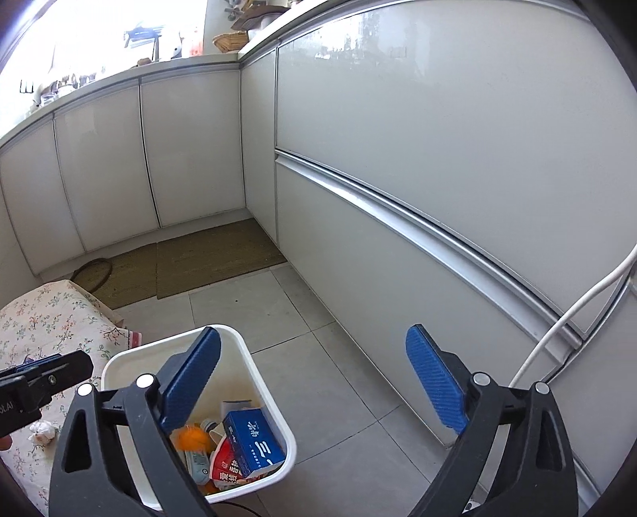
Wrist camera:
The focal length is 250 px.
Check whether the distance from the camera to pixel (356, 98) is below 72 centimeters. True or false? True.
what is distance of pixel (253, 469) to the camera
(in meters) The camera is 0.239 meters from pixel (253, 469).
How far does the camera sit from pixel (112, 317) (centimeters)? Approximately 46.0 centimeters.
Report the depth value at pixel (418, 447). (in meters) About 0.375 meters.
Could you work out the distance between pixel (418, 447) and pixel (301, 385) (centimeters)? approx 30.1 centimeters
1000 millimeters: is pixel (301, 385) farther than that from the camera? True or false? False.
